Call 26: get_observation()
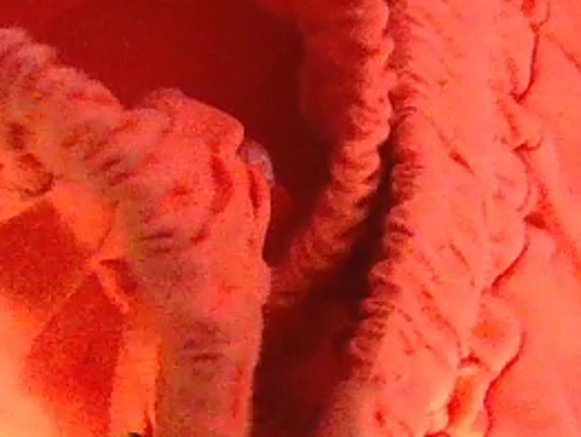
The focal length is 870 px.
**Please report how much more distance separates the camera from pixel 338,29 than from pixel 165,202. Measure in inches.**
1.3 inches.

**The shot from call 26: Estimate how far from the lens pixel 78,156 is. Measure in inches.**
2.8 inches.

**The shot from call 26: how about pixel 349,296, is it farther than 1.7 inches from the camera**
Yes.

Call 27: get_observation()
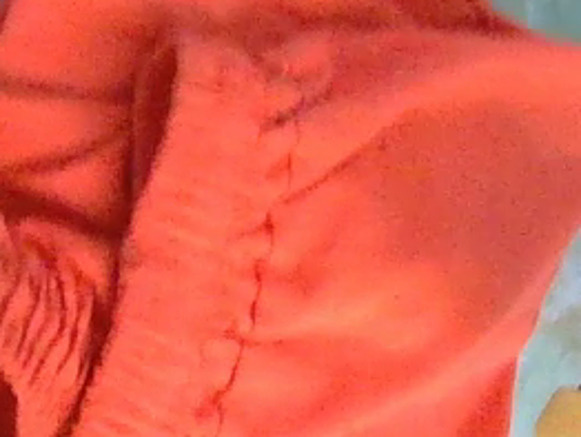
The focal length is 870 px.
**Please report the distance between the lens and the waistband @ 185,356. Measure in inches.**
8.5 inches.

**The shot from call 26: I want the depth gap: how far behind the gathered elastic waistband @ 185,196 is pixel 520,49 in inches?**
3.0 inches.

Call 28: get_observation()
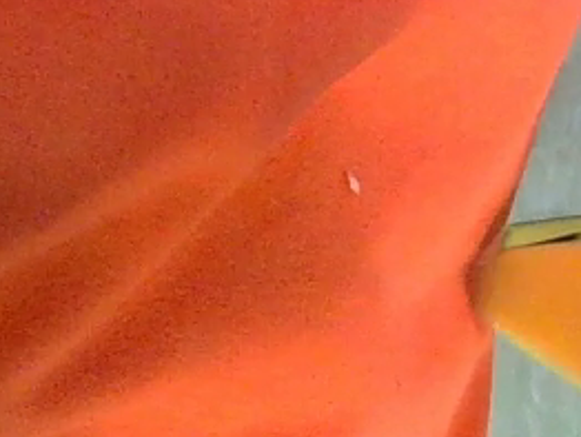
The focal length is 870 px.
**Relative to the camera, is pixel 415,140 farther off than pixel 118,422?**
Yes.

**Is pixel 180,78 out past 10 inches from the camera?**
No.

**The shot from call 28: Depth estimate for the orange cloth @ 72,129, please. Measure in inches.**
4.3 inches.

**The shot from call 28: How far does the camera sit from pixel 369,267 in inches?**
6.2 inches.

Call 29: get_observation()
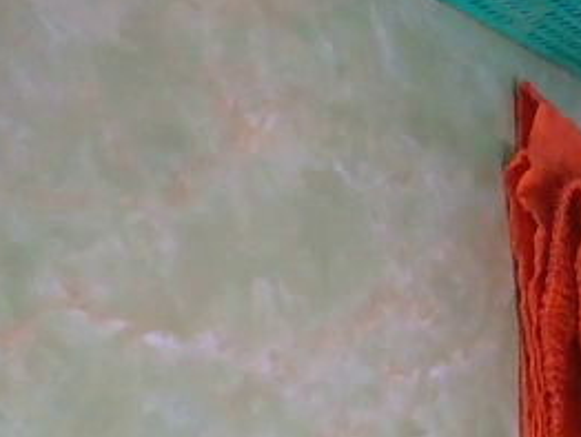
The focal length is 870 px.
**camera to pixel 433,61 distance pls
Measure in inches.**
20.0 inches.

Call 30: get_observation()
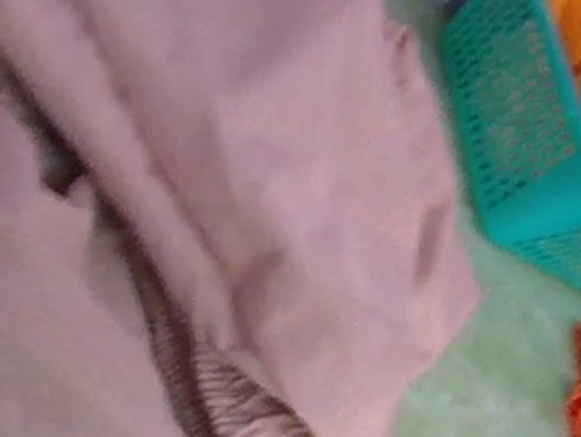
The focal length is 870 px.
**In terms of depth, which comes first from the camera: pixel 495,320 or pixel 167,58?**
Pixel 167,58.

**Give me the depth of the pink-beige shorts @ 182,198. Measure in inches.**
11.4 inches.

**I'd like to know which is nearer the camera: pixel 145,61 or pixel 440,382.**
Pixel 145,61.

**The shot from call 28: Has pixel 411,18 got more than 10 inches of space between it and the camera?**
No.

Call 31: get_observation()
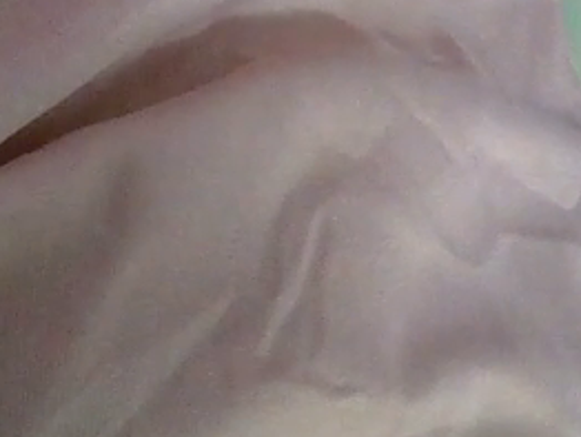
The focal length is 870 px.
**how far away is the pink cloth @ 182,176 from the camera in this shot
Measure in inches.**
4.7 inches.

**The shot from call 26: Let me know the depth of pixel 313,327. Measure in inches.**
4.2 inches.

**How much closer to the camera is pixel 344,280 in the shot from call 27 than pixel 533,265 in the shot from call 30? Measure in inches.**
15.8 inches.

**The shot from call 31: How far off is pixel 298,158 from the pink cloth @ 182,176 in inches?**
0.8 inches.

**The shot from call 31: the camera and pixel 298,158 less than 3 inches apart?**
No.

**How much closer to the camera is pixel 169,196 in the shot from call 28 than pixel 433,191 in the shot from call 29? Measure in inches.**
13.7 inches.

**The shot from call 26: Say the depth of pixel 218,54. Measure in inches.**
4.6 inches.

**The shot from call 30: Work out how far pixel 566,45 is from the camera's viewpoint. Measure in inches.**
24.7 inches.

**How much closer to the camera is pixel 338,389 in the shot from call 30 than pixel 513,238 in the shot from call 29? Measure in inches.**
9.6 inches.

